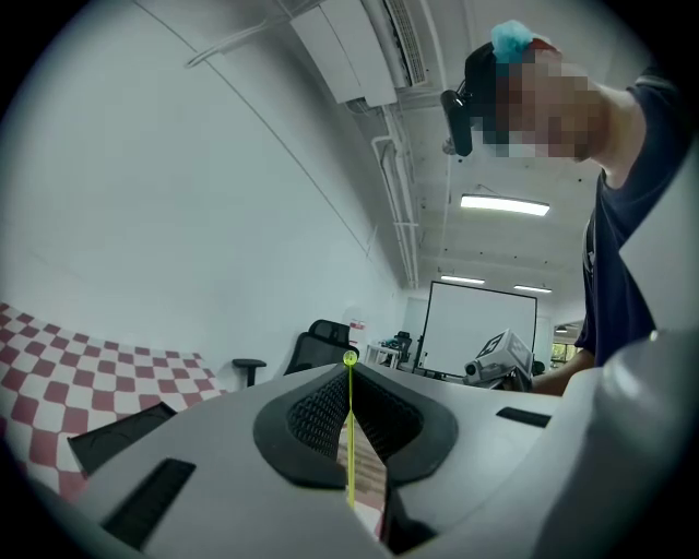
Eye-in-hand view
the surface at (292, 357) depth value = 1.2 meters.
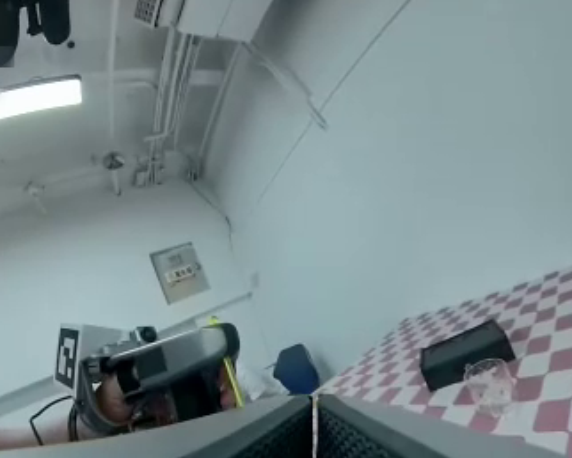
the cup at pixel (489, 382) depth value = 0.4 meters.
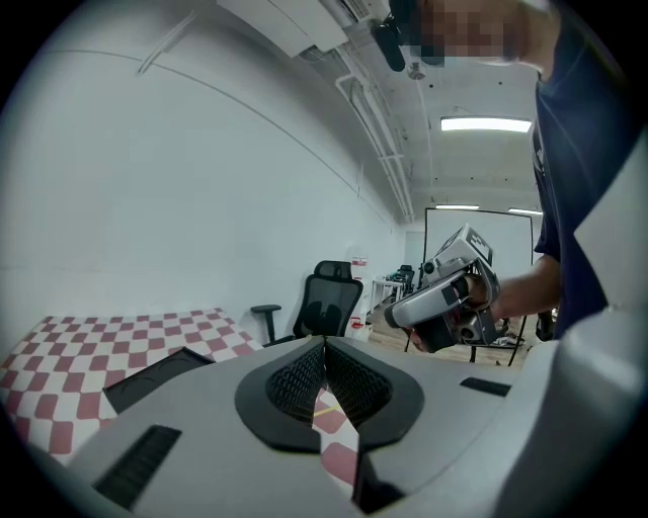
the surface at (408, 222) depth value = 4.4 meters.
